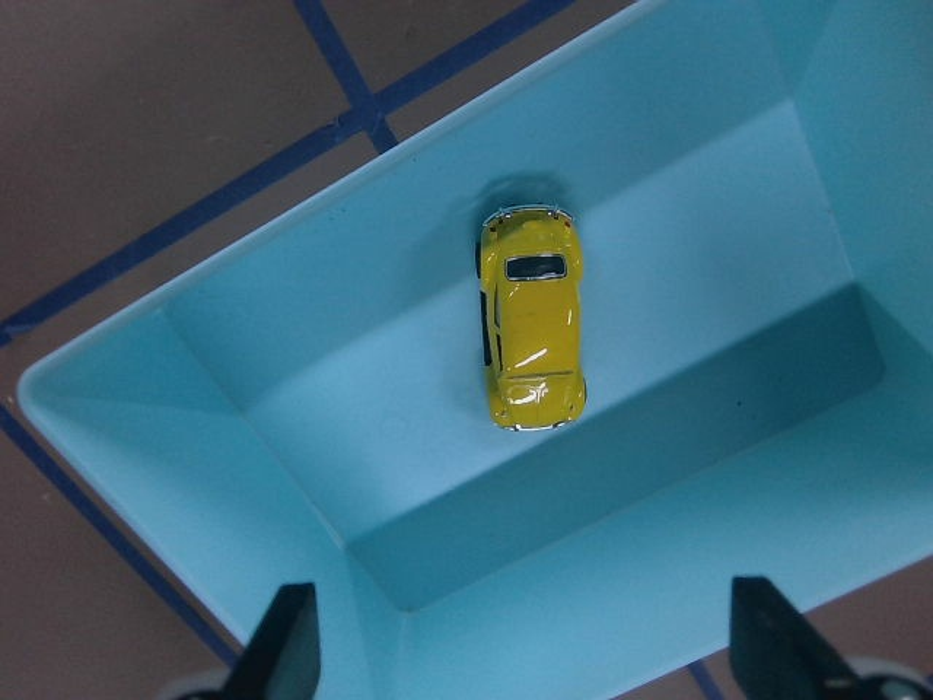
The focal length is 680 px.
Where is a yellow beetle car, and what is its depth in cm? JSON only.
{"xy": [529, 258], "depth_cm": 28.8}
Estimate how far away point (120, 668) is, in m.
0.407
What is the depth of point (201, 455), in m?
0.298
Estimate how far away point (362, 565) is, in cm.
37.8
